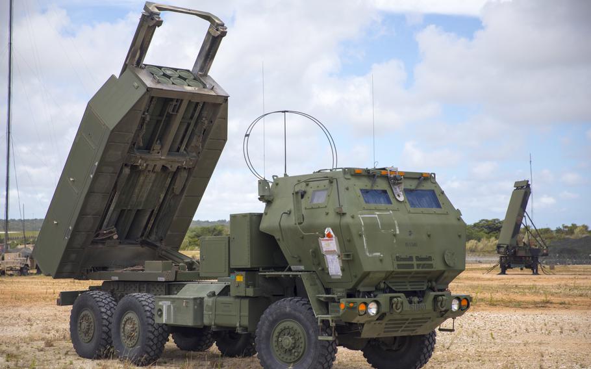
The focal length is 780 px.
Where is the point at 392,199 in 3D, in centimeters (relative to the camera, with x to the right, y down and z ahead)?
(131, 21, 1045)

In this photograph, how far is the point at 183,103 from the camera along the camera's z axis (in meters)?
12.2

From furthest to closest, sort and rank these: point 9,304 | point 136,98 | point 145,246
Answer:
point 9,304
point 145,246
point 136,98

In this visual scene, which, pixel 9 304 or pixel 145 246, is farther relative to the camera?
pixel 9 304

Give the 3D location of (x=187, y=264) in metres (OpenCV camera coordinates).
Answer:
(-1.85, 1.37, 13.27)

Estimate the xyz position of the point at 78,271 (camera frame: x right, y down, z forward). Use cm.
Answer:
(-381, 152, 1363)

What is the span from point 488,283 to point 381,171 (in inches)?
855

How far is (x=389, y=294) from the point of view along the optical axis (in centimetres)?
976

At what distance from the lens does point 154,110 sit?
40.2 ft

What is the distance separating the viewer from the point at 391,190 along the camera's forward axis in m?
10.6

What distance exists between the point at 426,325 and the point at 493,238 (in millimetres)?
59153

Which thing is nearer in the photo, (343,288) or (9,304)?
(343,288)

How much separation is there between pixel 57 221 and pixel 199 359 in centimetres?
333

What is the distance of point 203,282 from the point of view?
1234 cm

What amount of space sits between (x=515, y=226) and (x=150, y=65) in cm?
2807

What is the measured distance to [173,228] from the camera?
1418cm

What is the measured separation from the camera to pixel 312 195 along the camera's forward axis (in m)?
10.2

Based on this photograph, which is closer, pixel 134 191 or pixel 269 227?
pixel 269 227

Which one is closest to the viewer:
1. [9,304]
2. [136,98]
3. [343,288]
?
[343,288]

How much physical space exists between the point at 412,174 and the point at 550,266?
32.7 m

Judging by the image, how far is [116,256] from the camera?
45.9ft

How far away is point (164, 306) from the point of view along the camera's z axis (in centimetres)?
1194

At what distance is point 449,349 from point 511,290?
14660 mm
